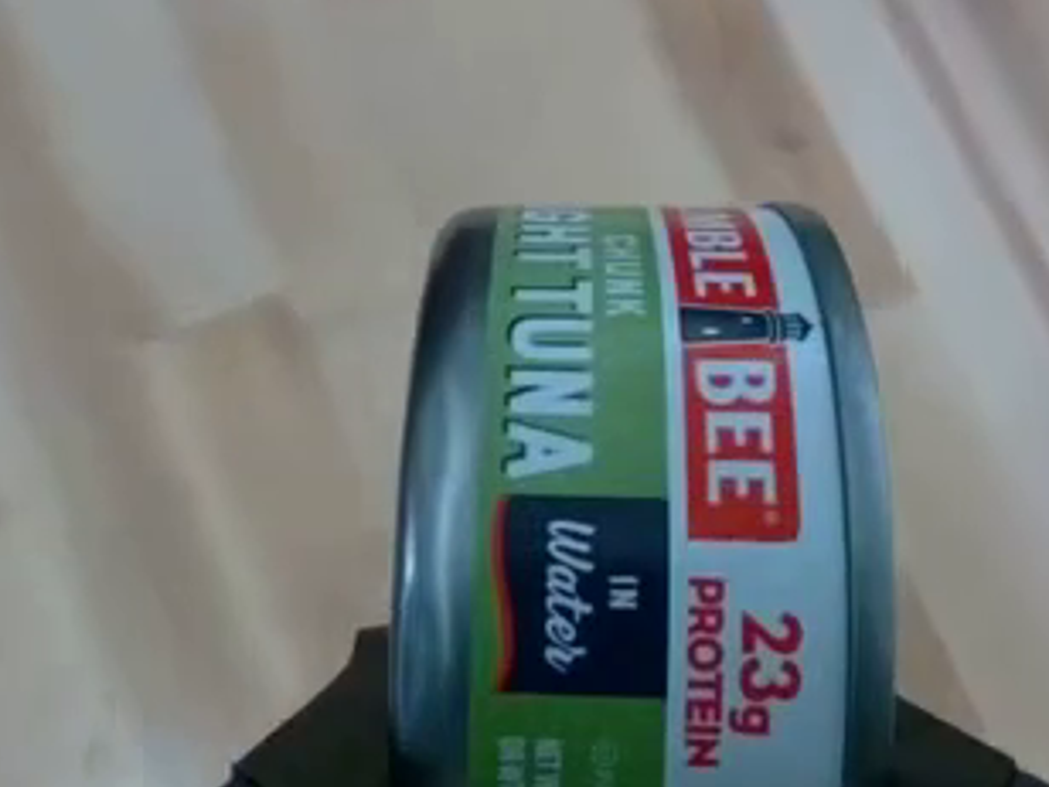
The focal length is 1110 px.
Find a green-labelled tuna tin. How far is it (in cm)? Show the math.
Location: (648, 625)
Opposite edges: (396, 643), (890, 643)
Size in pixels = 890 - 396 = 494 px
Physical size ≈ 3.5 cm
Depth = focal length × physical size / size in pixels = 1110 × 3.5 / 494 = 7.9 cm
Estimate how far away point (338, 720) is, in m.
0.084
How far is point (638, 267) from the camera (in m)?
0.089
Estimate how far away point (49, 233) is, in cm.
31.3
